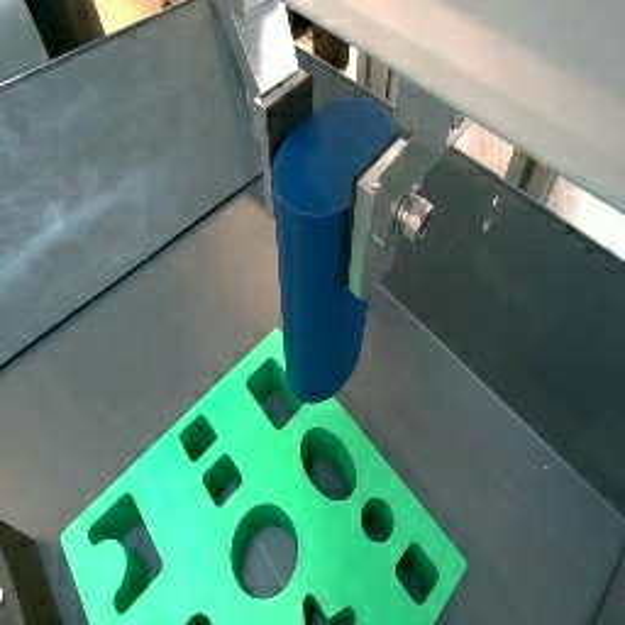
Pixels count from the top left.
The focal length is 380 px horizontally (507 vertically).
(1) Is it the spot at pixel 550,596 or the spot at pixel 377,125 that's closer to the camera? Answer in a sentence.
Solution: Checking the spot at pixel 550,596 against the spot at pixel 377,125, the one with less depth is the spot at pixel 377,125.
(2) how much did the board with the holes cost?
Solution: can't tell from a photo
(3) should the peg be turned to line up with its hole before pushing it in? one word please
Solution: yes
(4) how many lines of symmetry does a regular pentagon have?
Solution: a regular pentagon has five lines of symmetry.
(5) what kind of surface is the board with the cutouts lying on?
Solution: a smooth grey bin floor
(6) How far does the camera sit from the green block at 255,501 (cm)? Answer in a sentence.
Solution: From where the picture was taken, the green block at 255,501 is about 31.2 cm away.
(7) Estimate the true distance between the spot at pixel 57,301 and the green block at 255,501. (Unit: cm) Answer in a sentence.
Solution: The green block at 255,501 lies at a distance from the spot at pixel 57,301 of about 32.7 cm.
